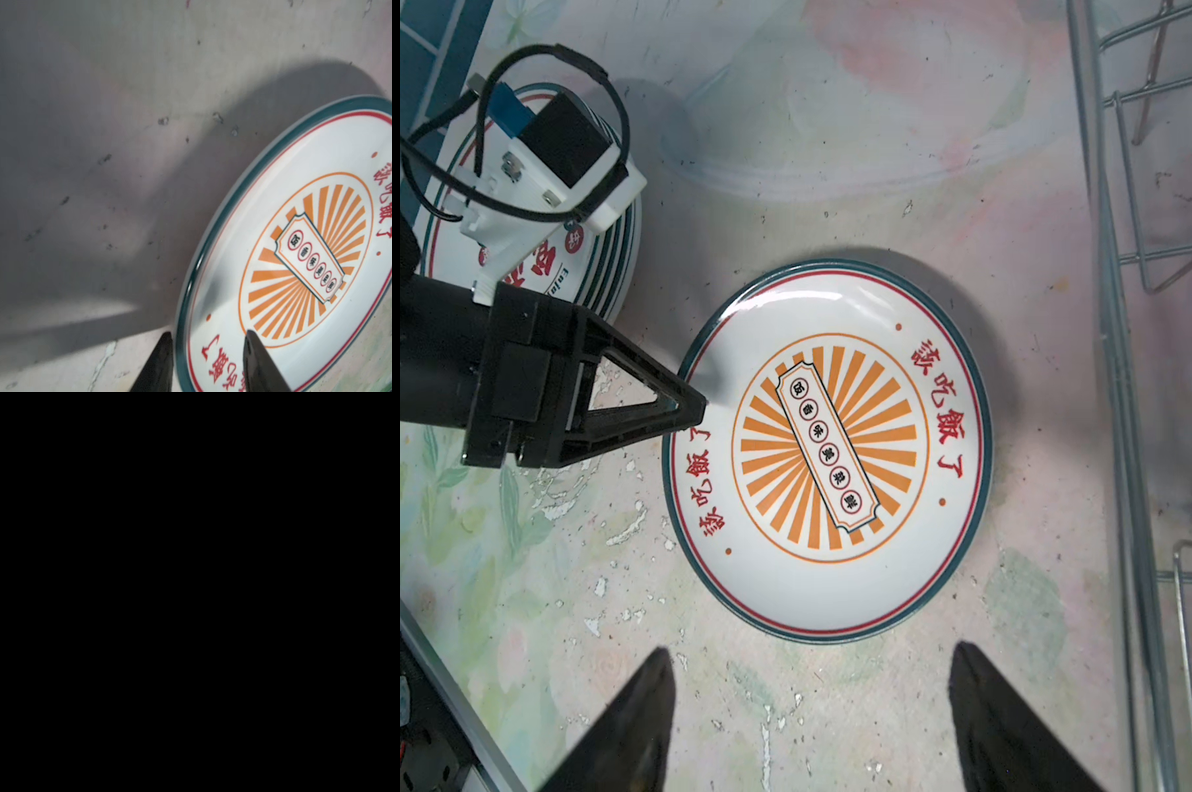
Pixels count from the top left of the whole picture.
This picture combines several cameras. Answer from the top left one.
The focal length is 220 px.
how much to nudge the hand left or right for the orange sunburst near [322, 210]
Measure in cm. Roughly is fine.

Right: 7 cm.

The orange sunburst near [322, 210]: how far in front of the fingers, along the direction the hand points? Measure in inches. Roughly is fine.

2 in.

